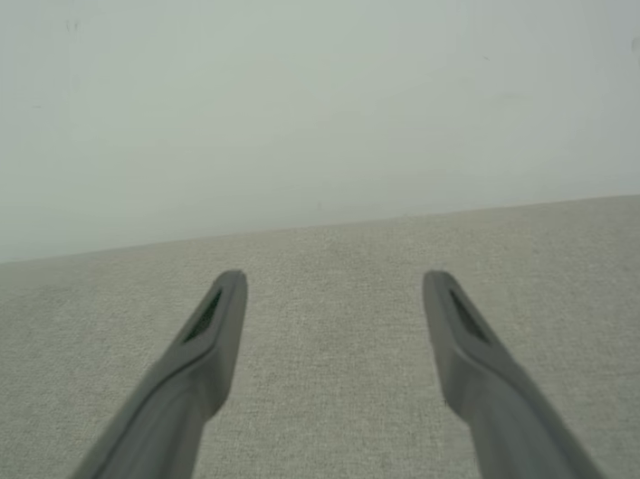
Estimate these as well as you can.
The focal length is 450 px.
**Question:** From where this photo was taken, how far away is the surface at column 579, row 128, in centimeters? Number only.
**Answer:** 58.2

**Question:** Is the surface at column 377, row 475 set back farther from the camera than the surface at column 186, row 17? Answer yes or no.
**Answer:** no

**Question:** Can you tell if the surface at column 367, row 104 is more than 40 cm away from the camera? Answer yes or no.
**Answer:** yes

